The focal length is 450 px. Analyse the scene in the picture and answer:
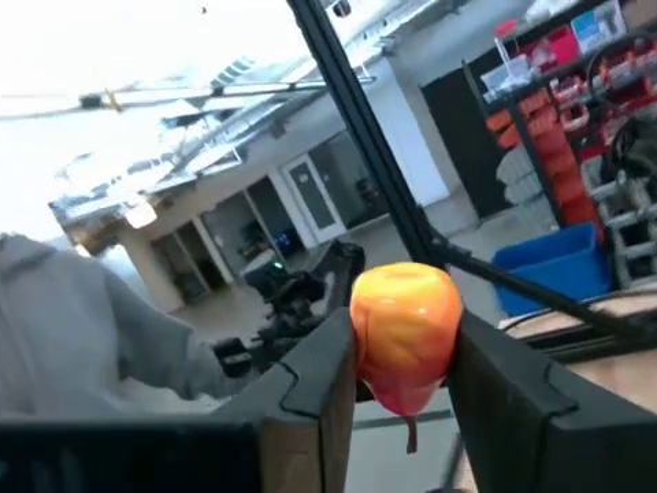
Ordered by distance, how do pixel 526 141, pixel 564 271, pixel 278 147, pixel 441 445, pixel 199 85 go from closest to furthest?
1. pixel 441 445
2. pixel 564 271
3. pixel 526 141
4. pixel 199 85
5. pixel 278 147

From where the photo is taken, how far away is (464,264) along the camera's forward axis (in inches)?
25.35

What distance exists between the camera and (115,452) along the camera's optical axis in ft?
0.120

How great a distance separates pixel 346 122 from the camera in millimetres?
654

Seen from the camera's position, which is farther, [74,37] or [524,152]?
[74,37]

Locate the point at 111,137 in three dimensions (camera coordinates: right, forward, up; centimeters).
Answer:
(-217.8, 460.6, 109.6)

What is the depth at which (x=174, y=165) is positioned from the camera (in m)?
5.185

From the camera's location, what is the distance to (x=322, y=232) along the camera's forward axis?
17.706 feet

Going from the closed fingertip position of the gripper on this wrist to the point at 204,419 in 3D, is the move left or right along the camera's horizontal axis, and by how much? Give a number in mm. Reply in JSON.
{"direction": "left", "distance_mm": 27}

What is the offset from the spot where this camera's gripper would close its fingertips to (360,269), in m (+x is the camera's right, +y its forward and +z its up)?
(0.057, 0.893, -0.032)

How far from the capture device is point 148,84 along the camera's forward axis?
4.432 metres

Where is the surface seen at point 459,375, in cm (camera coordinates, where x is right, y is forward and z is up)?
(2.7, 9.0, -2.7)

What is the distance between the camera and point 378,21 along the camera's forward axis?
4.997 metres

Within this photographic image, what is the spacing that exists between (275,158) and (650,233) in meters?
4.122

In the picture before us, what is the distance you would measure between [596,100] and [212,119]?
164.20 inches

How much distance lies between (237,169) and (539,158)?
3.689m

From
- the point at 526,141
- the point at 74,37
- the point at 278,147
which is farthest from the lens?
the point at 278,147

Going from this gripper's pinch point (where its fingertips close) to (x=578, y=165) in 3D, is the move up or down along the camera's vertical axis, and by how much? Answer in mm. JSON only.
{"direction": "up", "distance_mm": 419}

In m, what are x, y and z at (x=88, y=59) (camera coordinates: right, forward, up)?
(-2.039, 3.900, 1.591)

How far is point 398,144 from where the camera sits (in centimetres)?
528.7

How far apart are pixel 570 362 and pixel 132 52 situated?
448.0 cm

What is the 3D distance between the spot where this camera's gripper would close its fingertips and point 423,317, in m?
0.017

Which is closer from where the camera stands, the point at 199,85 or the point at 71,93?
the point at 71,93

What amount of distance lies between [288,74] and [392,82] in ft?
3.987

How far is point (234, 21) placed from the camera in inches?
171.42

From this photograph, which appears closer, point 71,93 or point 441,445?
point 441,445

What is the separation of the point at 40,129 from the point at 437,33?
3971mm
